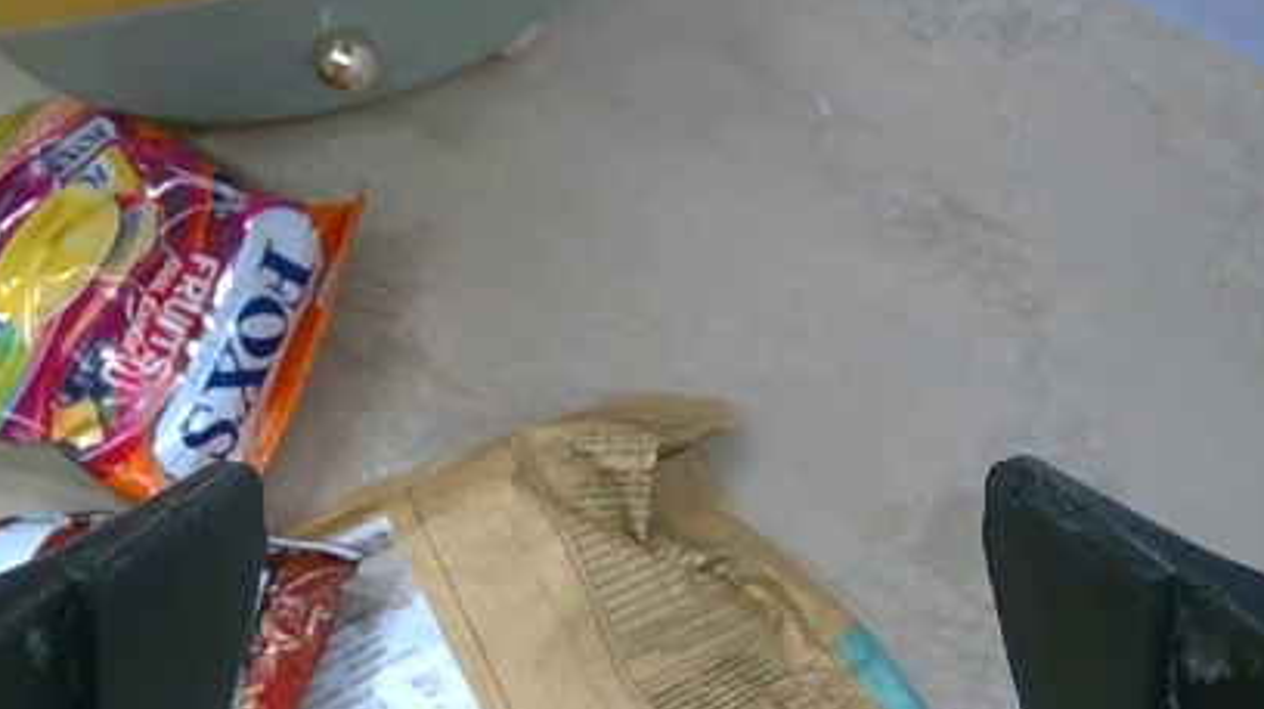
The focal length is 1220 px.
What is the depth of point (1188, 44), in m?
0.58
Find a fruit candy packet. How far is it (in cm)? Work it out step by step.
Pixel: (85, 292)
Edge pixels: (38, 442), (144, 121)
Span in the image = √((144 - 38)² + (442 - 121)²) = 338 px
Actual span ≈ 11.5 cm
Distance = focal length · actual span / span in the image = 1220 · 11.5 / 338 = 41.5 cm
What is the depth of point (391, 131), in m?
0.49
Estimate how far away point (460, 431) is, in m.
0.44
